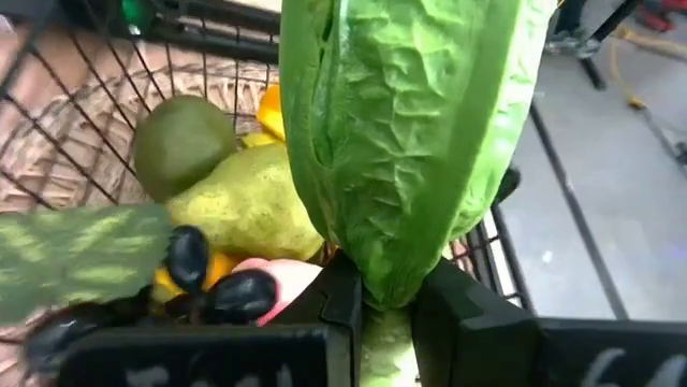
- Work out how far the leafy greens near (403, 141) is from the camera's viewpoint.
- Approx. 6.8cm.
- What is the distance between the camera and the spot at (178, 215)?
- Approx. 18.2cm.
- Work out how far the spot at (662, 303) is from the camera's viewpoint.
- Approx. 157.1cm.
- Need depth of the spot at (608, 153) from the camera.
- Approx. 206.2cm.
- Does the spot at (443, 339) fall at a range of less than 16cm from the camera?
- Yes.
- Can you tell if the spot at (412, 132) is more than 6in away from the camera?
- No.
